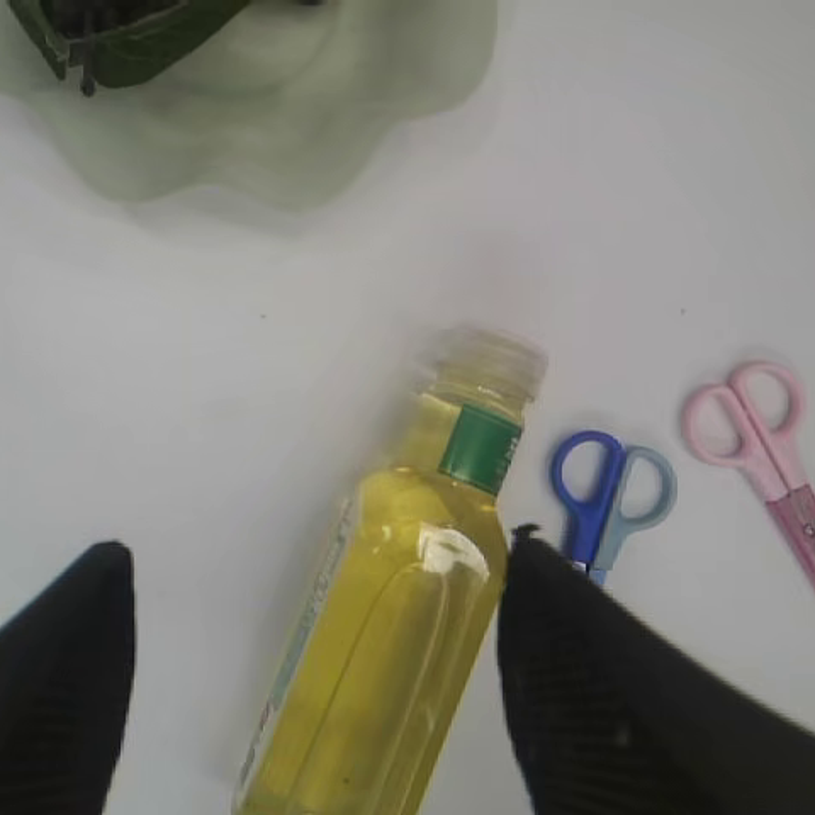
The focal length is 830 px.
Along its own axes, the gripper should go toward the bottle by 1.0 in right and 4.8 in down.
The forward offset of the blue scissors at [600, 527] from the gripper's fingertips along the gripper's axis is 7.9 in.
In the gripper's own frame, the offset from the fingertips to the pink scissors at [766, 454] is 7.5 in right, 3.2 in down and 8.5 in forward.
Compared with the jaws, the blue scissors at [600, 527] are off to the right.
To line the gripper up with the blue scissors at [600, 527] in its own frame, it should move 4.7 in right and 4.3 in down.
